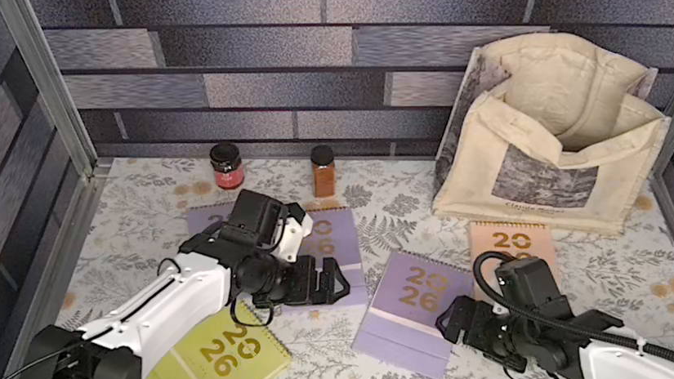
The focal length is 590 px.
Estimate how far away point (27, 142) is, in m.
1.051
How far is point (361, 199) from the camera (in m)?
1.173
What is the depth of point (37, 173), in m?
1.090
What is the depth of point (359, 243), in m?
1.108
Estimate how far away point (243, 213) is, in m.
0.737
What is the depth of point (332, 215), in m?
1.142
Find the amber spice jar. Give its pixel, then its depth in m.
(322, 155), 1.107 m
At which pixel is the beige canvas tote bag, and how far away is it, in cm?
(564, 130), 112.2 cm
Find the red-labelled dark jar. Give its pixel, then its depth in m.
(227, 166), 1.130 m
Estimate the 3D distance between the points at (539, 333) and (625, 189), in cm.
47.2
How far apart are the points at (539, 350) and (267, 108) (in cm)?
72.7
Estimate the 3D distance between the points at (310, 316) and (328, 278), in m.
0.221
